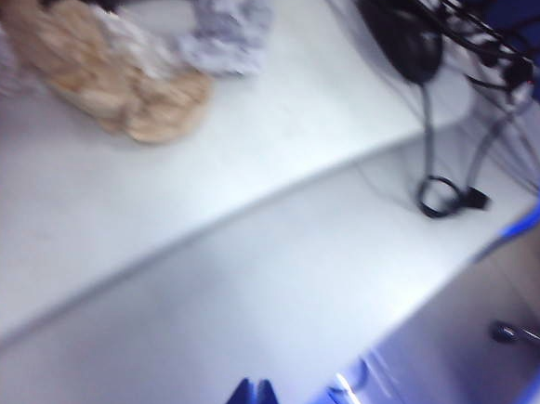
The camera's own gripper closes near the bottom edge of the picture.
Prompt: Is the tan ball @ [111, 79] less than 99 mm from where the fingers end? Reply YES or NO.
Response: NO

